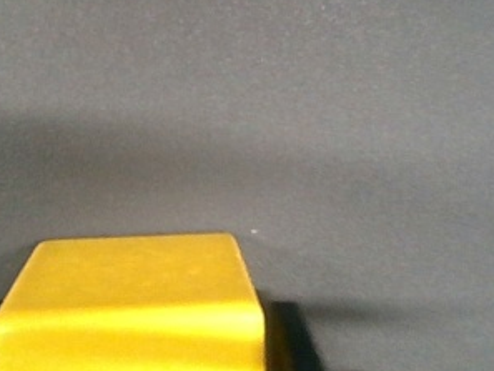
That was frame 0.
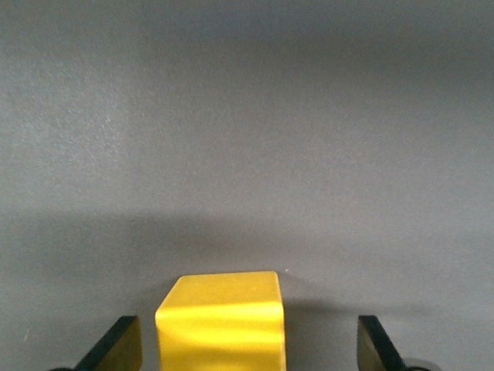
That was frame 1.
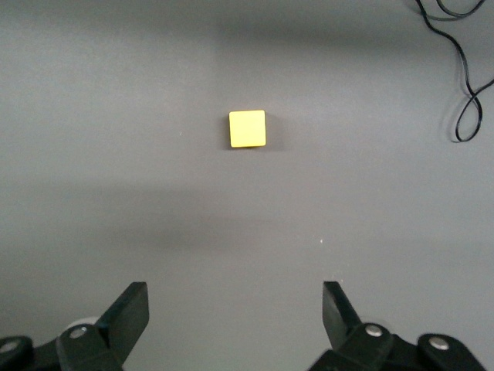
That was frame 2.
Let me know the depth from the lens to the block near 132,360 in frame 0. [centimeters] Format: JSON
{"estimate_cm": 11}

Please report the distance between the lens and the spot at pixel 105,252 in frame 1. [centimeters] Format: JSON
{"estimate_cm": 19}

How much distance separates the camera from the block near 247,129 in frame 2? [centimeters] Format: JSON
{"estimate_cm": 42}

